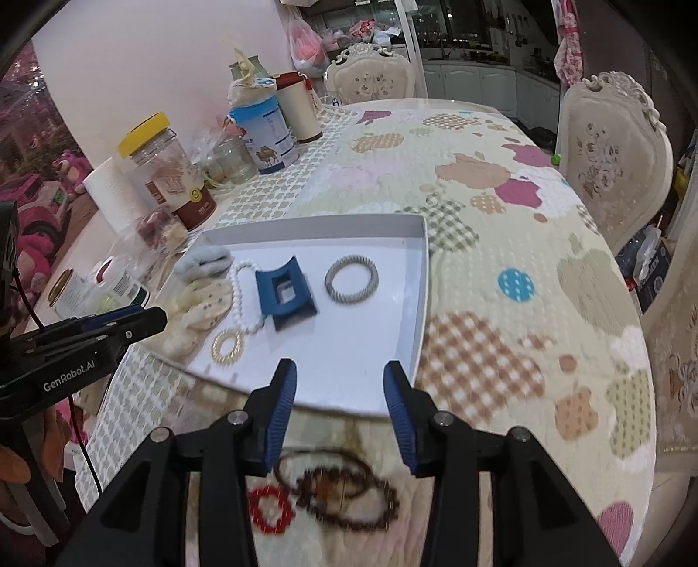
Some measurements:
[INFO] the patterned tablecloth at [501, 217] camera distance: 28 cm
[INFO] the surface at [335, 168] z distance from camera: 46 cm
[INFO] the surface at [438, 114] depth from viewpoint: 54 cm
